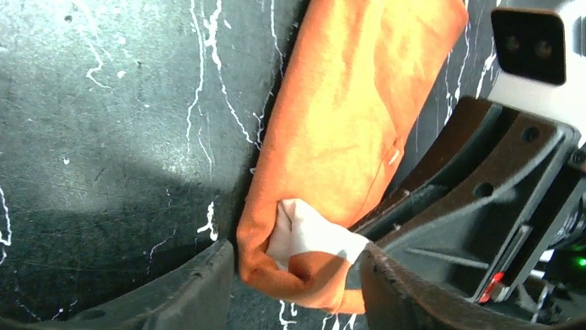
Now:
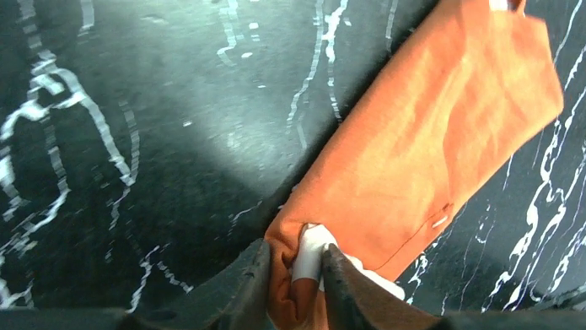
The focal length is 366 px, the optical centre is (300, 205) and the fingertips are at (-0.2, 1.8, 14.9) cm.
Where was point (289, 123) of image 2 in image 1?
[189, 140]
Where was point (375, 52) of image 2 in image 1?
[264, 52]
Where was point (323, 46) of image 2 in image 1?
[208, 53]
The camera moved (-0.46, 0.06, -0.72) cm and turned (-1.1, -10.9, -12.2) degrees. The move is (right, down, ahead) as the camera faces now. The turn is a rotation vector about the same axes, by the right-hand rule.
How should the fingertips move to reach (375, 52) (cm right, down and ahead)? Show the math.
Match in image 1: (264, 52)
Lens distortion: small
Without the rotation = (264, 52) rotated by (1.1, 10.9, 12.2) degrees = (368, 46)
Disparity in x = 368 - 375 = -7 px, too small to triangulate
Estimated depth: about 14.5 cm
Right of the camera = (x - centre x) * depth / focal length = (375 - 300) * 14.5 / 366 = 3.0 cm
Down from the camera = (y - centre y) * depth / focal length = (52 - 205) * 14.5 / 366 = -6.1 cm
Offset = (right, down, depth) - fingertips = (3.0, -6.1, 14.5) - (-0.2, 1.8, 14.9) = (3.2, -7.9, -0.4) cm
Between the fingers? no
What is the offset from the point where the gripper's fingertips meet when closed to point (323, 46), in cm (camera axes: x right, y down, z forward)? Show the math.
Match in image 1: (208, 53)
Lens distortion: small, but there's too little parallax to triangulate reliably
Estimated depth: about 13.2 cm
Right of the camera = (x - centre x) * depth / focal length = (323 - 300) * 13.2 / 366 = 0.8 cm
Down from the camera = (y - centre y) * depth / focal length = (46 - 205) * 13.2 / 366 = -5.7 cm
Offset = (right, down, depth) - fingertips = (0.8, -5.7, 13.2) - (-0.2, 1.8, 14.9) = (1.0, -7.5, -1.7) cm
Between the fingers? no
